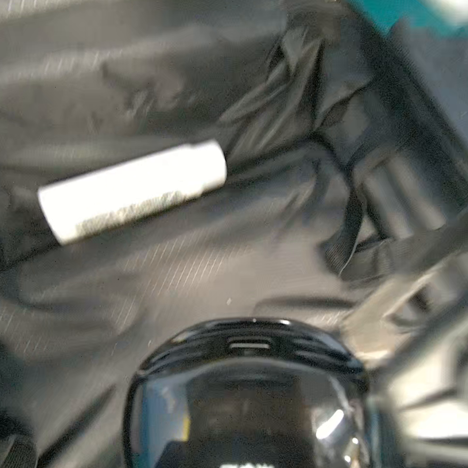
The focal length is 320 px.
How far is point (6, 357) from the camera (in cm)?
20.6
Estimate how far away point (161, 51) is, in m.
0.203
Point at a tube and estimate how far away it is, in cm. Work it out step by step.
Pixel: (132, 191)
Opposite edges: (44, 218), (225, 161)
Size in the image = sqrt((225 - 44)^2 + (218 - 161)^2) = 190 px
Physical size: about 13.7 cm
Depth = focal length * physical size / size in the image = 320 * 13.7 / 190 = 23.1 cm
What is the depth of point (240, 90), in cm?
25.7
